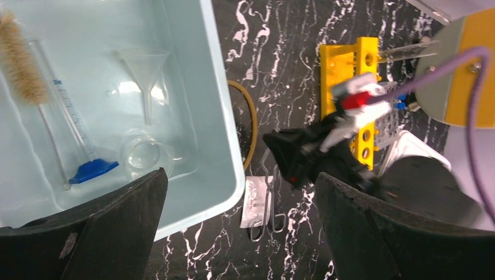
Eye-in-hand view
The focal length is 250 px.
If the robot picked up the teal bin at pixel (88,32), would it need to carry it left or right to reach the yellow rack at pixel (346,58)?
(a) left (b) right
b
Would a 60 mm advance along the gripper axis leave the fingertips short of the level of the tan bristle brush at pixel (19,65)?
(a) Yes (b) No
a
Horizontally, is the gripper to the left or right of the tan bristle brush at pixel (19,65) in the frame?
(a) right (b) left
a
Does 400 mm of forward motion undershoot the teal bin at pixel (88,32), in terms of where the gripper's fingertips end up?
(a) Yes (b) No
b
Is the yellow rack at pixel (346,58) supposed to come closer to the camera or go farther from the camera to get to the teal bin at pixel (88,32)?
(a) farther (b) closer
b
